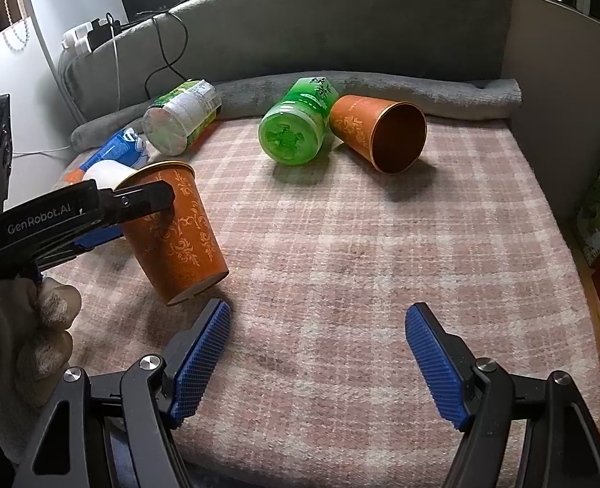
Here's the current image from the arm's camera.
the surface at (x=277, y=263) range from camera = 224 mm.
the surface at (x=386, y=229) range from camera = 225 mm.
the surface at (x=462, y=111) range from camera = 282 mm.
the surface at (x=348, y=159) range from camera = 290 mm.
